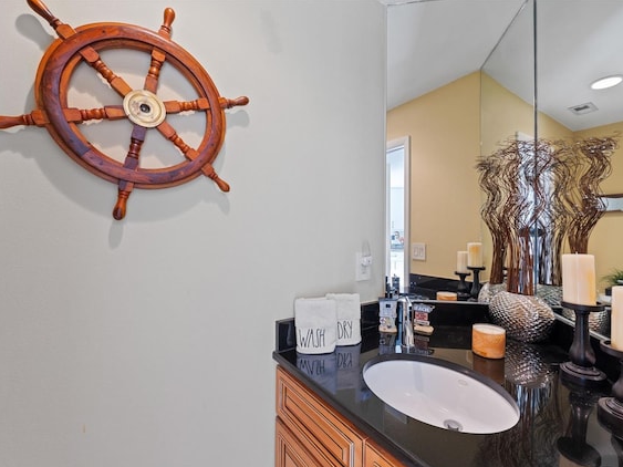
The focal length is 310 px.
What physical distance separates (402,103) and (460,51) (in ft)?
1.16

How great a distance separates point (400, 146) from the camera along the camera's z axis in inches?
57.6

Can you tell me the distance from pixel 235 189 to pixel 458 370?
0.95 meters

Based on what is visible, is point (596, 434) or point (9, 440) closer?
point (596, 434)

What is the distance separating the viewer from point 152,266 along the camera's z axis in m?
0.95

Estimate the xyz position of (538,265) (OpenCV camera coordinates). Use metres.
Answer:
(0.87, 0.12, 1.17)

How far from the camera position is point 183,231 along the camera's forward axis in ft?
3.27

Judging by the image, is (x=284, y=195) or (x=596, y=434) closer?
(x=596, y=434)

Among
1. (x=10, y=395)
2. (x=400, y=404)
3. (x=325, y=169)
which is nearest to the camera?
(x=10, y=395)

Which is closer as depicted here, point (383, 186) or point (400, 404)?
point (400, 404)

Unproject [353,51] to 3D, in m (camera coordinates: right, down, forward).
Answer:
(0.19, -0.79, 1.36)

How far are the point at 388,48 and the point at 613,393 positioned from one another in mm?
1517

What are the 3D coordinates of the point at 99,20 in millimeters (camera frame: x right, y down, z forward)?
(-577, -581, 885)

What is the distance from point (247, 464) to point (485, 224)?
131 centimetres

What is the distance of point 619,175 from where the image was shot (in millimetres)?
904

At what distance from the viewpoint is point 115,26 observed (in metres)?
0.87

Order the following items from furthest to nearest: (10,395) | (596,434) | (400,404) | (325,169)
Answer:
1. (325,169)
2. (400,404)
3. (10,395)
4. (596,434)

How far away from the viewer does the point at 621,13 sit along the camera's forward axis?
3.03 ft

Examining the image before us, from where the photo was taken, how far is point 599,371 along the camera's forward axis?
88 centimetres

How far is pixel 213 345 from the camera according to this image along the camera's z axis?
1.04m

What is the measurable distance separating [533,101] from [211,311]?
1461 millimetres

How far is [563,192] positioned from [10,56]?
168cm

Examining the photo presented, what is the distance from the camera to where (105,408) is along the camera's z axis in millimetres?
901
